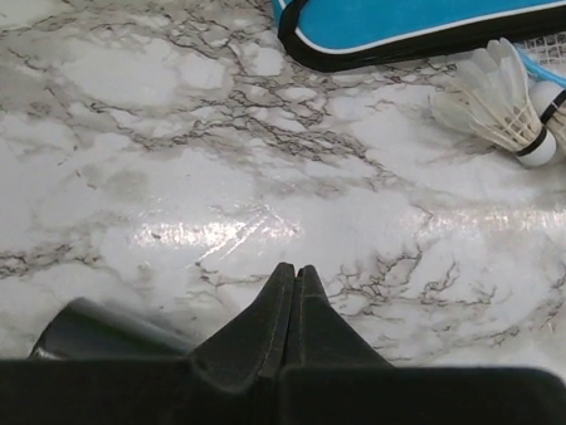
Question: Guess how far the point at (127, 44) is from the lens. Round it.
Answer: Approximately 35 cm.

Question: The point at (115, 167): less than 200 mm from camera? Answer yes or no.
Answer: No.

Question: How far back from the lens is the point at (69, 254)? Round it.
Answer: Approximately 33 cm.

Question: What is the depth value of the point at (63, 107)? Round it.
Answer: Approximately 34 cm.

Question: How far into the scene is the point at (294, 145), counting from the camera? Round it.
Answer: Approximately 34 cm.

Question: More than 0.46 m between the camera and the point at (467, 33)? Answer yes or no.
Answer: No.

